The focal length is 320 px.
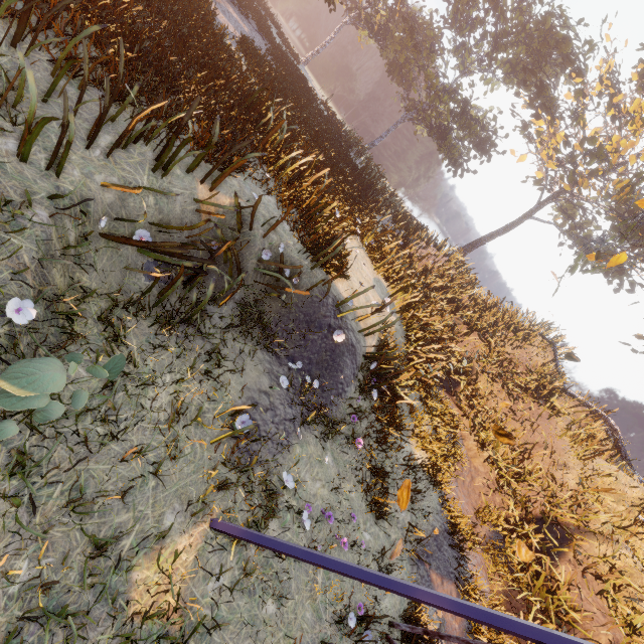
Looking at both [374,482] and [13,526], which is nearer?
[13,526]

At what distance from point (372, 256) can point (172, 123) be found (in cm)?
813

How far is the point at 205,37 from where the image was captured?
9031 mm

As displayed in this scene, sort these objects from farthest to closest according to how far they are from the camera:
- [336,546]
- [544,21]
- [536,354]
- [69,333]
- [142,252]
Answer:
[544,21] > [536,354] > [336,546] > [142,252] > [69,333]

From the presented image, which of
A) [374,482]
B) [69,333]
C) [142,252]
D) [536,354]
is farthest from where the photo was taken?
[536,354]

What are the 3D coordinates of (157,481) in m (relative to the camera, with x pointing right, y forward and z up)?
(-1.91, 3.73, -1.85)

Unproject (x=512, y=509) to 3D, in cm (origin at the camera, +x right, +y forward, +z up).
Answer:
(652, 1102, -642)

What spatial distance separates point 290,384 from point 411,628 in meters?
4.30

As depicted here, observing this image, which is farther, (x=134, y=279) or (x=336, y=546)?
(x=336, y=546)

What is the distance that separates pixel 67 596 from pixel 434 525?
7245 millimetres

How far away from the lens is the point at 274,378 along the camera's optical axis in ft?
20.5

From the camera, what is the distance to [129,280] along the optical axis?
479cm

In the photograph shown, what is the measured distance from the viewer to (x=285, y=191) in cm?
850

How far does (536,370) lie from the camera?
15820 millimetres

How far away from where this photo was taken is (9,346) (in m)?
2.99

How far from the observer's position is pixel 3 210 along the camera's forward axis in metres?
2.85

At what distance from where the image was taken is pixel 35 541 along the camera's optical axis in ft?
9.06

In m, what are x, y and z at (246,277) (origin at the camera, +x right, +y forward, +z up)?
(-1.48, 6.27, 0.87)

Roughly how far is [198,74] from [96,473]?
8.55m

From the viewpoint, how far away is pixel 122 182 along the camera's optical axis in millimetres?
4254

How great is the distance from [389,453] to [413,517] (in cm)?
143

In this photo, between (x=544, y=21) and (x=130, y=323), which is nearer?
(x=130, y=323)

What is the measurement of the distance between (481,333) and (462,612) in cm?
1524
